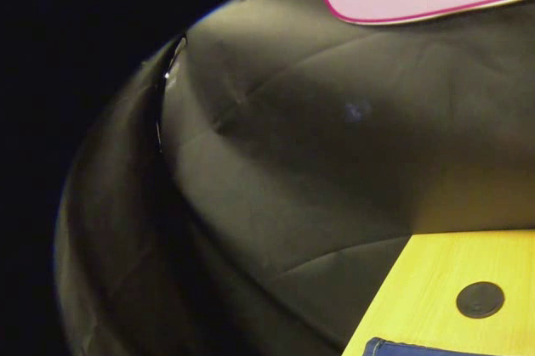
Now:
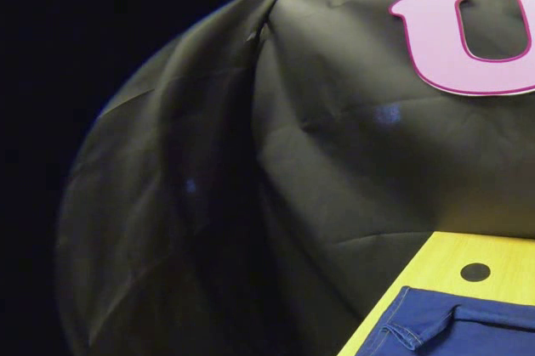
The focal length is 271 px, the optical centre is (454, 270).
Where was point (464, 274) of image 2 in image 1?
[463, 304]
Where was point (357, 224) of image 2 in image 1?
[306, 241]
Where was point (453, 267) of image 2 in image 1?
[444, 293]
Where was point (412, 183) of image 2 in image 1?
[360, 170]
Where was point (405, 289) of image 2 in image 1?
[374, 343]
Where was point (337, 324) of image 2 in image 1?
out of view
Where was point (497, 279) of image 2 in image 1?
[518, 306]
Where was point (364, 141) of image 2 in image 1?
[284, 125]
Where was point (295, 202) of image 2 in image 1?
[229, 226]
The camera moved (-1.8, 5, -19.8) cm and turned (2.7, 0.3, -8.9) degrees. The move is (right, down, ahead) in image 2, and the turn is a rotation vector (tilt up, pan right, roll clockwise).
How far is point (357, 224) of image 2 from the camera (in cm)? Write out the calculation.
In image 1: (306, 241)
Lens distortion: too large to triangulate
Depth by eye ~ 64.0 cm
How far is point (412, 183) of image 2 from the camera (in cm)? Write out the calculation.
In image 1: (360, 170)
Lens distortion: too large to triangulate
Depth by eye ~ 53.4 cm
